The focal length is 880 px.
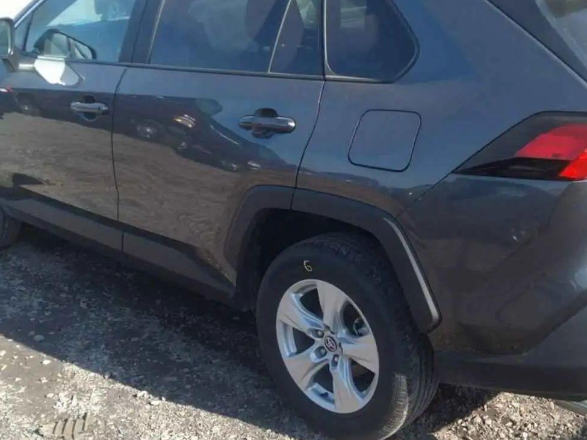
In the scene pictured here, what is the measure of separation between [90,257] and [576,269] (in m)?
3.47

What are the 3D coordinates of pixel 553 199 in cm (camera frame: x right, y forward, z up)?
(78, 259, 6)

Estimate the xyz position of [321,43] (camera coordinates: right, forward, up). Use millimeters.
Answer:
(106, 3308, 663)

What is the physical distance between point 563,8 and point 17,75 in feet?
9.82

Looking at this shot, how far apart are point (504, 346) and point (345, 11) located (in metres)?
1.34

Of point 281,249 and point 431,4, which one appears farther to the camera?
point 281,249

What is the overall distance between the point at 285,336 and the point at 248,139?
0.80 metres

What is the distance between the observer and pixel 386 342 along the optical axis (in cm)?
308

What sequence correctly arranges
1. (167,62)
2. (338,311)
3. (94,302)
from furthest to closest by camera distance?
(94,302), (167,62), (338,311)

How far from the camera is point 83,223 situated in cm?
450

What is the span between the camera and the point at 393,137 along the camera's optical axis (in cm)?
295

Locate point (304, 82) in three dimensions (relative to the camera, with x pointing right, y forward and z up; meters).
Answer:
(0.04, 3.30, 0.51)

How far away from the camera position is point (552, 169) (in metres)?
2.59

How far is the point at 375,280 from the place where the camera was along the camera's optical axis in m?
3.09

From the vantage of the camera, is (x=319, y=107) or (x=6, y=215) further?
(x=6, y=215)

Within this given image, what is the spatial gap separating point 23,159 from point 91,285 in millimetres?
784

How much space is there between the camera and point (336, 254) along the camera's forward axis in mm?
3186

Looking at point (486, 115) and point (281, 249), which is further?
point (281, 249)

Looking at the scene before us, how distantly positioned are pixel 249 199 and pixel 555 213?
1.28 meters

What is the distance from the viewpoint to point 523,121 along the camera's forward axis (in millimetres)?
2649

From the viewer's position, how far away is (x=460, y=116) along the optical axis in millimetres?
2780

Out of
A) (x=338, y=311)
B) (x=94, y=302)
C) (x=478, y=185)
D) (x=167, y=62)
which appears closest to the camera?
(x=478, y=185)

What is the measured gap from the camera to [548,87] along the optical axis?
2650 millimetres
